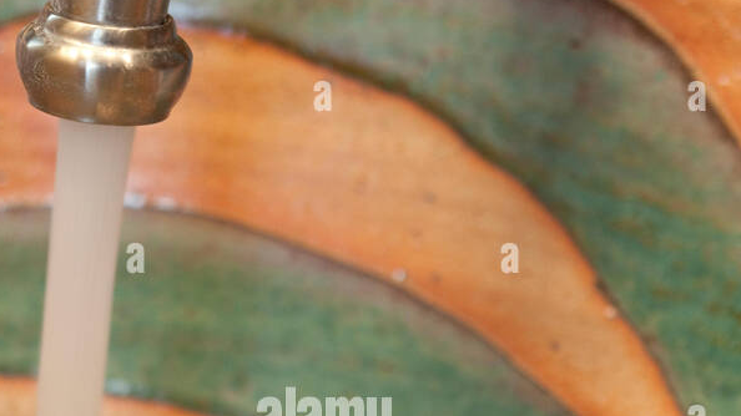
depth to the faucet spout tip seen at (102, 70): 47 centimeters
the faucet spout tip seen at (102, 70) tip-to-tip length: 3 centimeters
